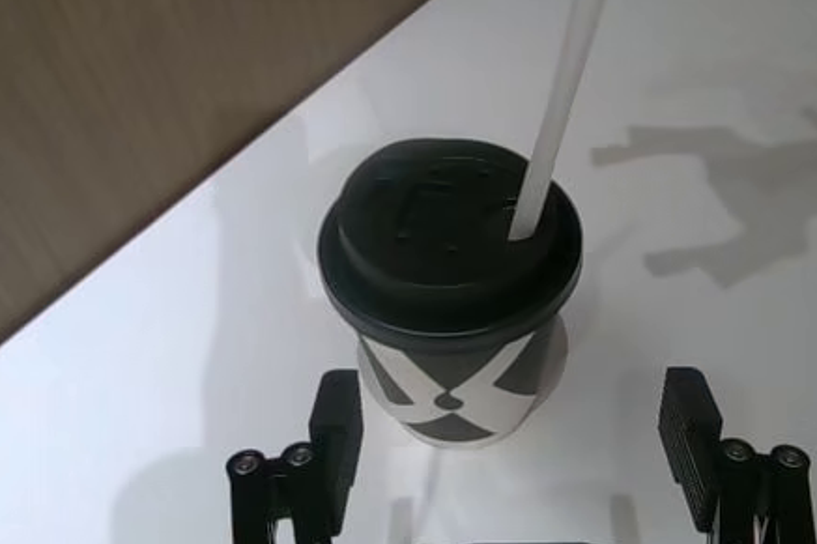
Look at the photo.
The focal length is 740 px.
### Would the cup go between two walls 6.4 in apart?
Yes.

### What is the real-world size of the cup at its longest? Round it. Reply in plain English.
Around 5 in long.

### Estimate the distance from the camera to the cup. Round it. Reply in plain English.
Maybe 9 in.

